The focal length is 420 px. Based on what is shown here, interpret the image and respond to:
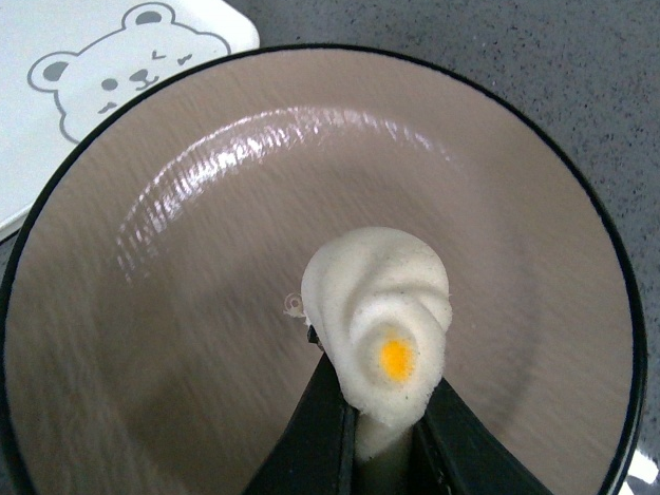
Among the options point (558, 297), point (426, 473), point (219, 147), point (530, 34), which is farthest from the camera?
point (530, 34)

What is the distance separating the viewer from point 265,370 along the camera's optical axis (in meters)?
0.152

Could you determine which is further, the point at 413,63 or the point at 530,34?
the point at 530,34

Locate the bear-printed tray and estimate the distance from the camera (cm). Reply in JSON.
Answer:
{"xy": [22, 152], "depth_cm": 23.4}

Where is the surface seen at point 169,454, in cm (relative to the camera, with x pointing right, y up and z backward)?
(-5.1, -6.6, -13.1)

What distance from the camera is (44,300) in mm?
141

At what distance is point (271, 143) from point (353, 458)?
0.505 ft

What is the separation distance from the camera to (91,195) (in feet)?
0.526

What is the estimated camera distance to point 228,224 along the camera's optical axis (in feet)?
0.582

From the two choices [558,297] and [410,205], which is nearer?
[558,297]

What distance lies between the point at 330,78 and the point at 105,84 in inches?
6.05

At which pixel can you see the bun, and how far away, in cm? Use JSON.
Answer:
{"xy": [382, 321], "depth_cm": 7.1}

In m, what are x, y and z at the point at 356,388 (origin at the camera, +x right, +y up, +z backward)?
(0.004, -0.024, -0.071)

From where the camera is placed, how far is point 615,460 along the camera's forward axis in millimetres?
119

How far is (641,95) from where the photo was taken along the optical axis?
252 millimetres

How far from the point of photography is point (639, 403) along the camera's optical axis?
12.6cm

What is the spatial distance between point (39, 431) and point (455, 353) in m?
0.137

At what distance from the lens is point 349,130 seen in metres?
0.194

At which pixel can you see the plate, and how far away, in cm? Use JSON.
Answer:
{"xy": [180, 308], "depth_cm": 16.1}

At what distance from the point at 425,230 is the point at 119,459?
0.137m
